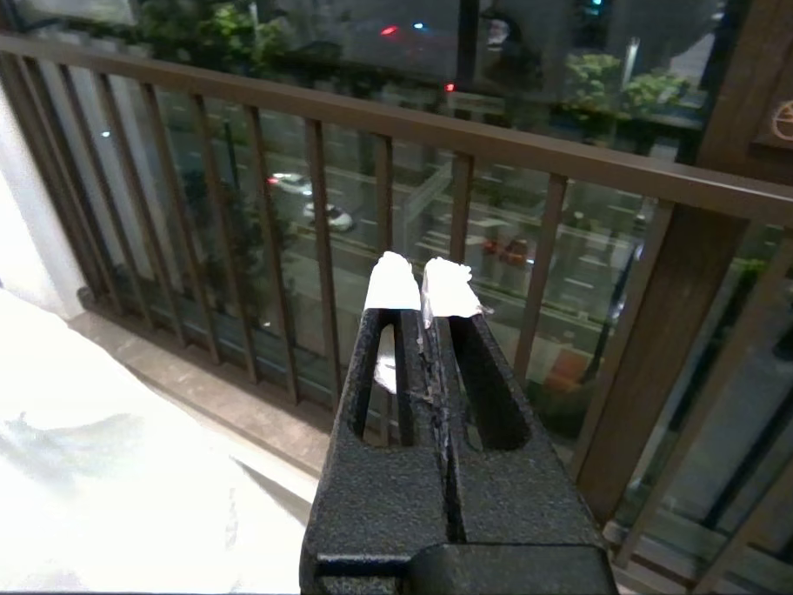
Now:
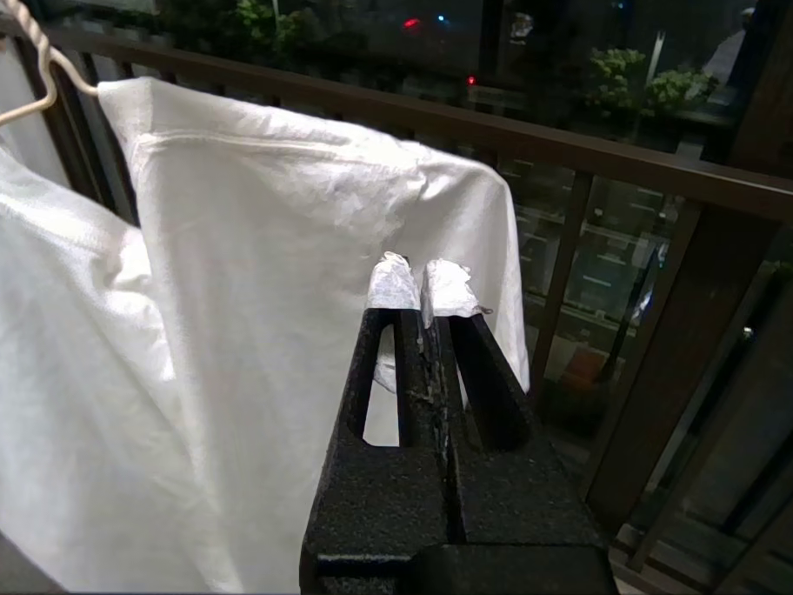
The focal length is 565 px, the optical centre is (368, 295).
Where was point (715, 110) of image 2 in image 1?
[686, 113]
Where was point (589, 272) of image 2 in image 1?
[569, 274]
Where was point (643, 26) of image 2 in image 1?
[618, 32]
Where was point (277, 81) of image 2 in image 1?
[255, 90]
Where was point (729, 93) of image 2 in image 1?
[701, 96]
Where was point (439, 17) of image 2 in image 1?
[417, 25]
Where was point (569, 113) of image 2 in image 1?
[543, 118]
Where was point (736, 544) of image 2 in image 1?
[718, 537]
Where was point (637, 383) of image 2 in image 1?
[617, 381]
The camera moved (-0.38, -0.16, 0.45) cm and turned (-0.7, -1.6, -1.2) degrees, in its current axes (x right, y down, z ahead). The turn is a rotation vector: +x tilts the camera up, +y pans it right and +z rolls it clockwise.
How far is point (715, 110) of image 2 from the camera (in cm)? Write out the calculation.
Same point in image 1: (686, 113)
Lens distortion: small
Corrected for the turn = (686, 113) rotated by (0.7, 1.6, 1.2) degrees = (712, 109)
Shift in x = 712 - 715 = -3 px, too small to triangulate
Depth ≈ 54.8 cm
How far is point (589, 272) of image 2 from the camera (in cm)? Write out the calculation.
Same point in image 1: (569, 274)
Lens distortion: small
Corrected for the turn = (569, 274) rotated by (0.7, 1.6, 1.2) degrees = (588, 271)
Shift in x = 588 - 589 = -1 px, too small to triangulate
Depth ≈ 76.6 cm
